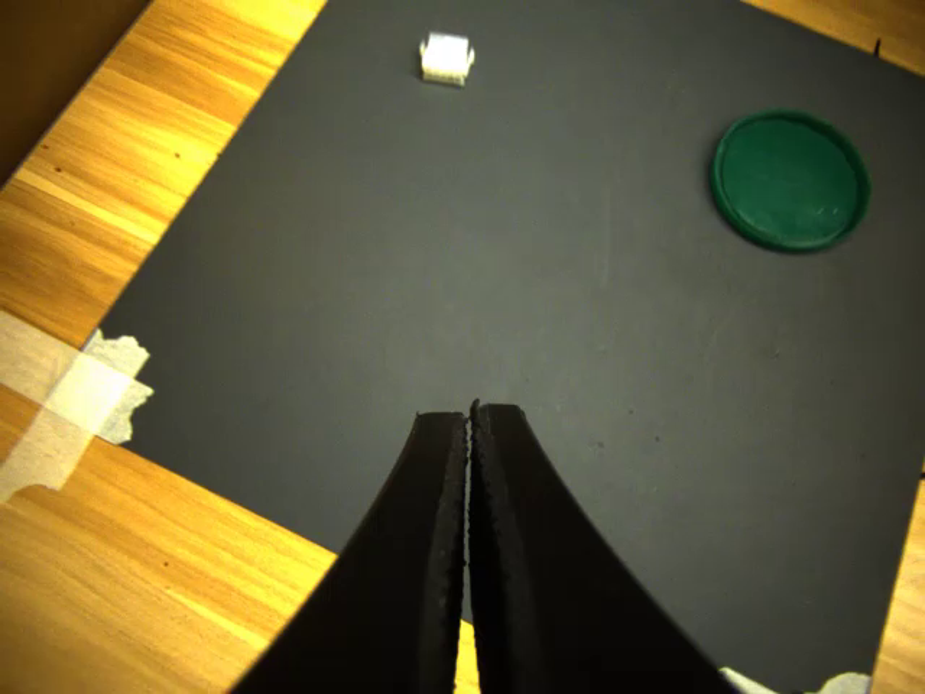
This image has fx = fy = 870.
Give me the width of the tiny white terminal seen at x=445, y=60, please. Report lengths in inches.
1.0 in.

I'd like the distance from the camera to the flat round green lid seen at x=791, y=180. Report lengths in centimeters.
39.7 cm.

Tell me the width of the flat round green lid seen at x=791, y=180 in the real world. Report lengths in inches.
2.7 in.

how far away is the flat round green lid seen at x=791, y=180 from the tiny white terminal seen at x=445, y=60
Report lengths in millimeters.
165 mm.

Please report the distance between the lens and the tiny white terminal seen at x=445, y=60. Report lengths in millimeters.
405 mm.

